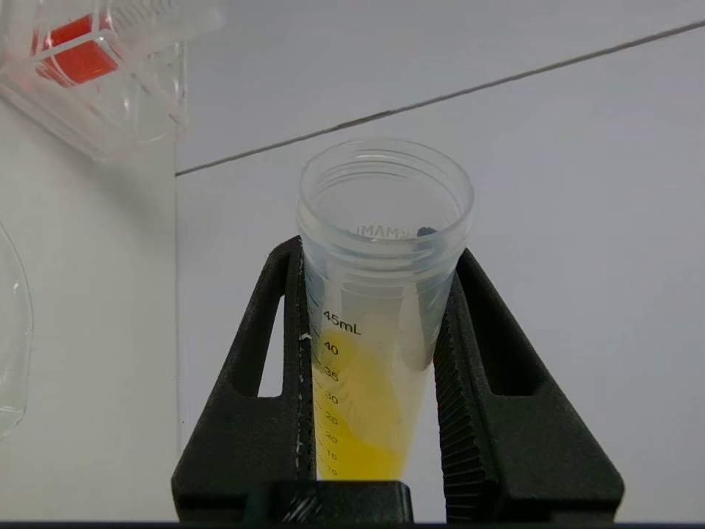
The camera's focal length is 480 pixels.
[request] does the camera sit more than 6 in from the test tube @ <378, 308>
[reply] No.
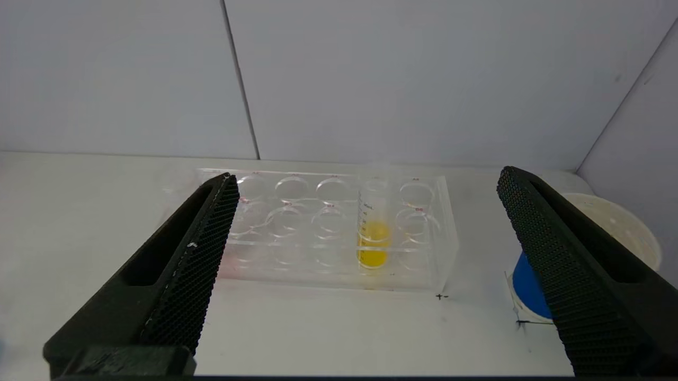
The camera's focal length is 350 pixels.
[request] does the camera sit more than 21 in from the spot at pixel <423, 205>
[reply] No.
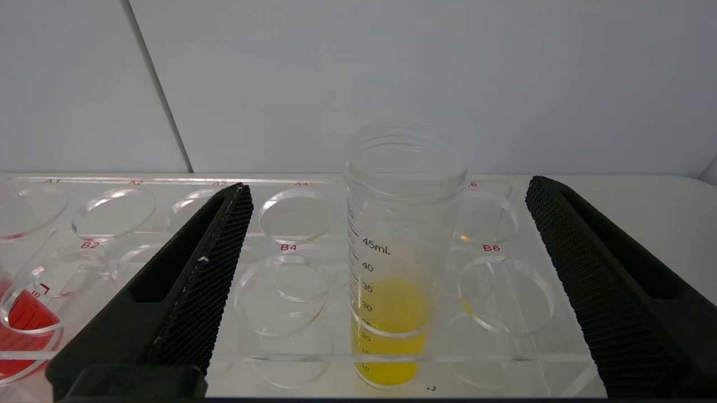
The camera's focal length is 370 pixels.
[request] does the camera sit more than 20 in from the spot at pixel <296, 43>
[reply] No.
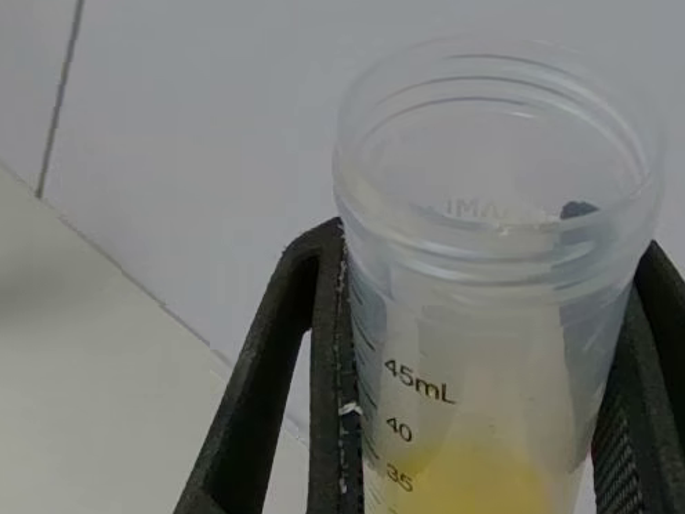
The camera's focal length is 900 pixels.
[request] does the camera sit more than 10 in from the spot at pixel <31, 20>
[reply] Yes.
